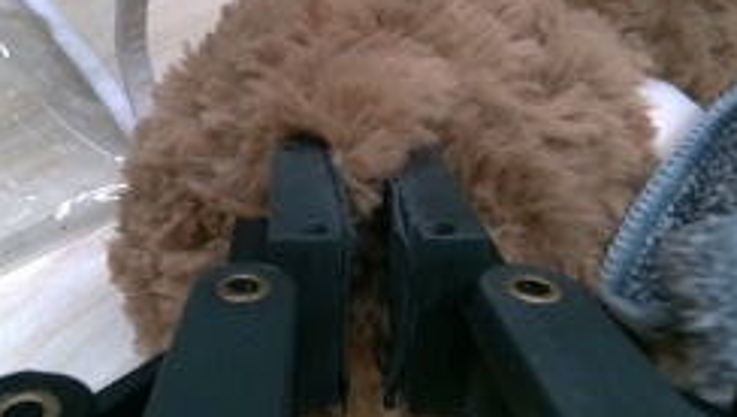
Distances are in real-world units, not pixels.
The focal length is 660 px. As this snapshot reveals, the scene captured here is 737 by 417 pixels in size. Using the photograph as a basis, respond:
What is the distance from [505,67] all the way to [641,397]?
2.65 inches

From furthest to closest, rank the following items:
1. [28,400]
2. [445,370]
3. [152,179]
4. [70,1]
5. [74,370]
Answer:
1. [70,1]
2. [74,370]
3. [152,179]
4. [445,370]
5. [28,400]

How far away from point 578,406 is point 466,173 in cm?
5.1

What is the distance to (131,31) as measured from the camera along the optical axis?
0.640 feet

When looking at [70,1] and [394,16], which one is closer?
[394,16]

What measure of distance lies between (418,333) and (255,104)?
0.160 ft

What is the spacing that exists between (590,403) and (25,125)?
0.23m

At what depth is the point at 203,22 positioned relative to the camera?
28.0cm

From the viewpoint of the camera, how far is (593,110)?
4.63 inches

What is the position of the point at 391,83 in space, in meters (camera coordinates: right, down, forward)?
(0.003, -0.020, 0.104)

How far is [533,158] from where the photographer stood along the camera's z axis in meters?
0.10

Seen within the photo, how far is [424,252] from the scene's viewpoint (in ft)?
0.26

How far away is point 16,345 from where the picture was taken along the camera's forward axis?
186 mm

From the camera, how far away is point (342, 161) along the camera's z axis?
0.10 meters

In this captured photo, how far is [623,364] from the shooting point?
0.07 metres

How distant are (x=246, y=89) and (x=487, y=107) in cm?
4.2

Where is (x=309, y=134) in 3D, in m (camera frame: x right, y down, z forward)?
(-0.010, -0.012, 0.105)

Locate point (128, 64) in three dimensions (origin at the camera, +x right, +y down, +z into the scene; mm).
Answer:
(-79, -47, 205)

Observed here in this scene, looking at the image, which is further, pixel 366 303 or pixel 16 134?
pixel 16 134

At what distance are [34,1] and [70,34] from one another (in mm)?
30

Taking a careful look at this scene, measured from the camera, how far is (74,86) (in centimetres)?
24.7

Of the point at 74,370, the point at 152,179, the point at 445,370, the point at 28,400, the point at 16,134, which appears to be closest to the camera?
the point at 28,400

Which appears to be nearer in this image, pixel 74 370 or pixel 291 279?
pixel 291 279
